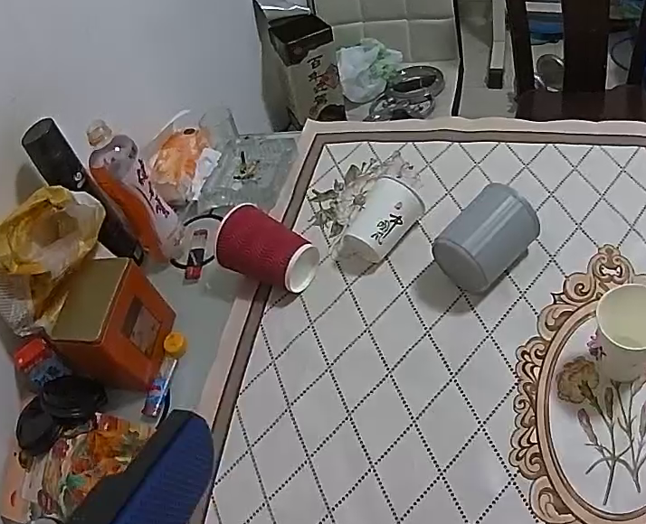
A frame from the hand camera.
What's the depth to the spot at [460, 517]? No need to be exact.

47 cm.

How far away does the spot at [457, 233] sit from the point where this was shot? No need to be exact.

58 cm.

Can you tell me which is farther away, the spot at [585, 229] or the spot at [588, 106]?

The spot at [588, 106].

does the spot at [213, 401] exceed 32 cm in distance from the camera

Yes.

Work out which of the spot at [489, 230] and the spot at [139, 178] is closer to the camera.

The spot at [489, 230].

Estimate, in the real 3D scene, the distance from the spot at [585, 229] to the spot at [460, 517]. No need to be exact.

38 cm.

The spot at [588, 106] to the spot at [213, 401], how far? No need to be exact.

118 cm.

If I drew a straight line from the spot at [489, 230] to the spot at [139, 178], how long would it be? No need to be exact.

44 cm.

